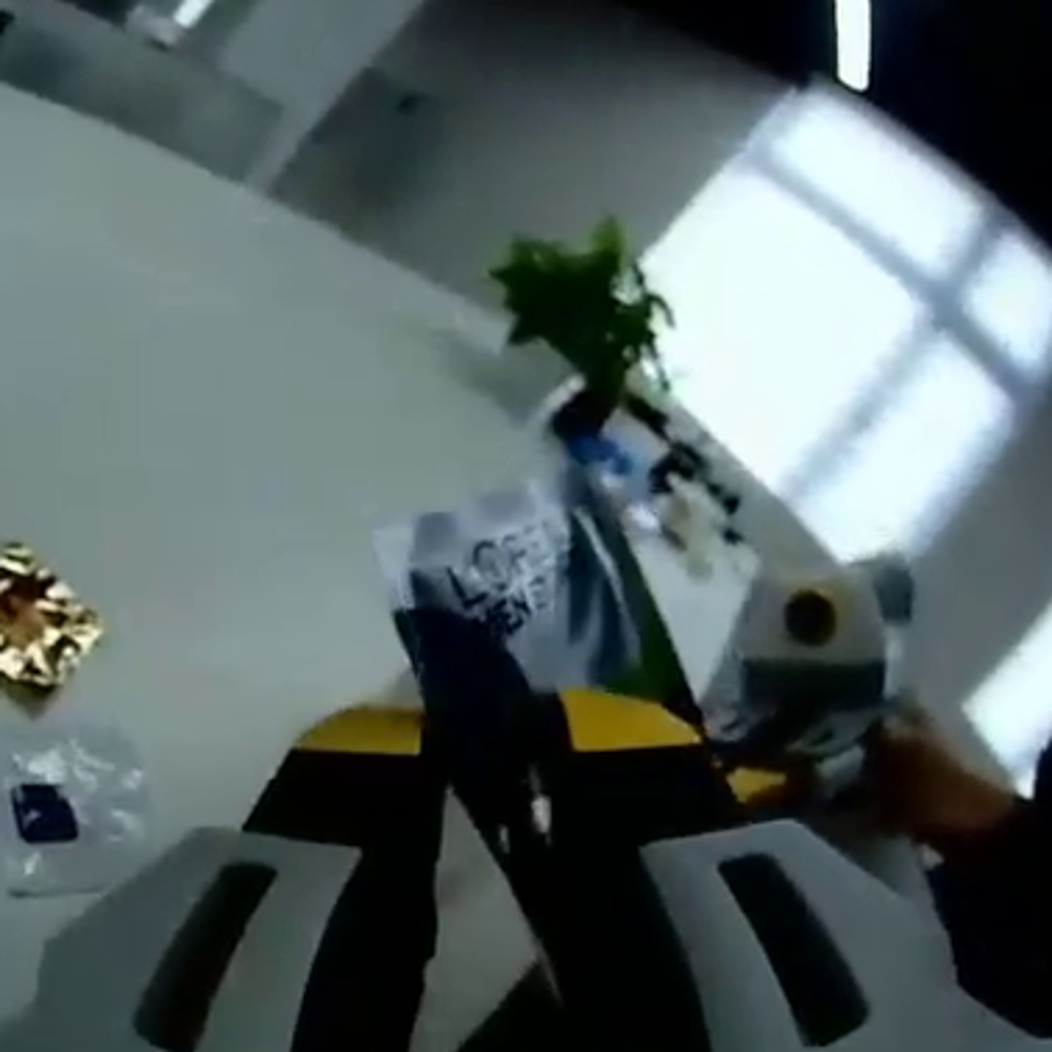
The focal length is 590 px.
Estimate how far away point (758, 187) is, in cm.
220.9
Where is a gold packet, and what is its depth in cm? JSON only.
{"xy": [23, 624], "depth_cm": 18.0}
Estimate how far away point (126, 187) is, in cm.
60.8
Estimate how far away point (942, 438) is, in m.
1.834
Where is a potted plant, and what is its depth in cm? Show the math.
Pixel: (580, 299)
Edge pixels: (549, 244), (624, 393)
Span in the image = √((624 - 549)² + (393 - 244)²) = 167 px
Physical span ≈ 32.1 cm
Depth = focal length × physical span / span in the image = 590 × 32.1 / 167 = 113.4 cm
